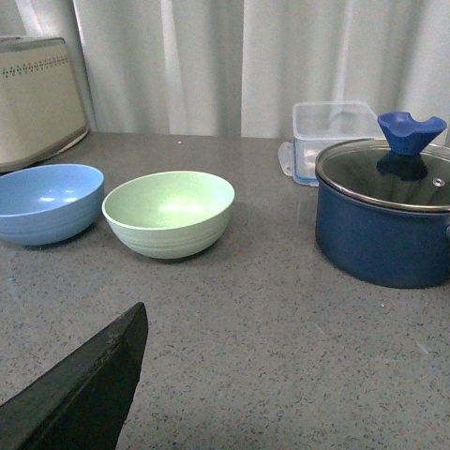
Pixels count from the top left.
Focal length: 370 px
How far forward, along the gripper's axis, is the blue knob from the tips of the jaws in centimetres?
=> ~25.0 centimetres
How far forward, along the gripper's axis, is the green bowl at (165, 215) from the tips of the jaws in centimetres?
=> ~31.3 centimetres
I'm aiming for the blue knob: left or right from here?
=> Right
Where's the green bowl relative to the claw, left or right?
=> Left
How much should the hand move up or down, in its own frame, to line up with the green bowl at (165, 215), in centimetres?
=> Down: 13.6 centimetres
